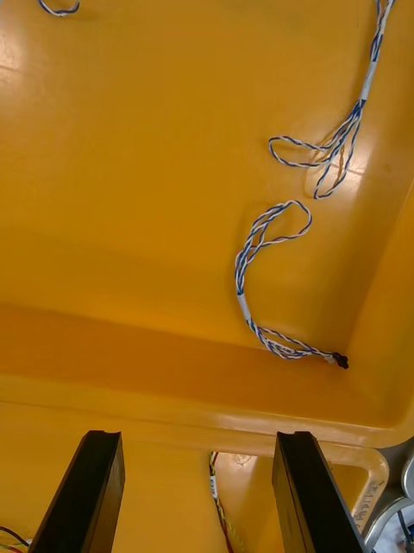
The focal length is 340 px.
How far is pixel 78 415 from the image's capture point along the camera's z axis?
0.560 feet

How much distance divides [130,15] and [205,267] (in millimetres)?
144

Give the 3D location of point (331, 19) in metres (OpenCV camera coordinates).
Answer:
(0.074, -0.144, 0.189)

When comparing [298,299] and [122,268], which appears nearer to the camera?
[122,268]

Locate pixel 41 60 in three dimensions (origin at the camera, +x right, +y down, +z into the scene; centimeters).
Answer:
(-8.3, -11.4, 17.7)

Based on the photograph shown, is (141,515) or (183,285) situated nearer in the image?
(183,285)

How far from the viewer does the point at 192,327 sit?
235 millimetres

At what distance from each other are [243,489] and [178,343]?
15.4 centimetres

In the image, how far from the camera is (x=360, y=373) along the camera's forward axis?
23.6 cm

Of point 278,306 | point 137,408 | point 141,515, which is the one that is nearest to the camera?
point 137,408

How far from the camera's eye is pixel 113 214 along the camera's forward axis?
0.206m

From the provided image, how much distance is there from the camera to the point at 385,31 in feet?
0.636

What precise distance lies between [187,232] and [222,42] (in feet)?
0.352

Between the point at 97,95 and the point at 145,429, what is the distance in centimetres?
18.1

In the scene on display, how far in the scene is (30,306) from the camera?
21.6cm

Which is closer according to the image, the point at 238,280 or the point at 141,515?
the point at 238,280

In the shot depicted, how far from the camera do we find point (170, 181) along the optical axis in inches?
8.02

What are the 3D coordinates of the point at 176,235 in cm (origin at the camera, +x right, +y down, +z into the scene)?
(-1.5, -2.6, 21.4)

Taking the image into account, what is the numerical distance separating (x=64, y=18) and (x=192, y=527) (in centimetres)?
37.3

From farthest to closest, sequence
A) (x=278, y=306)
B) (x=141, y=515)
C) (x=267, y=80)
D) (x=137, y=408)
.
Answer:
(x=141, y=515) > (x=278, y=306) > (x=267, y=80) > (x=137, y=408)

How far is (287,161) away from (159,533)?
1.024ft

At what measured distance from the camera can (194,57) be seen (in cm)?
18.6

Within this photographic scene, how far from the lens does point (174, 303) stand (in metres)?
0.228
